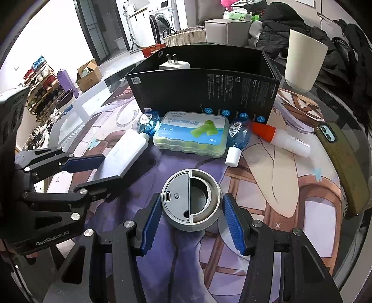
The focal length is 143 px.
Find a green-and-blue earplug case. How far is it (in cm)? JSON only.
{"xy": [193, 132], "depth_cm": 14.7}
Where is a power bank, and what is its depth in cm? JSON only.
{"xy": [130, 151], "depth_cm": 14.5}
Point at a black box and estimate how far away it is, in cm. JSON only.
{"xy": [205, 89], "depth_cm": 13.6}
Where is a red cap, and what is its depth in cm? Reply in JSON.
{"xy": [264, 131], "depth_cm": 14.3}
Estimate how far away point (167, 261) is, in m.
0.103
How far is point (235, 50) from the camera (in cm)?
16.7
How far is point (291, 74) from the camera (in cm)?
19.8
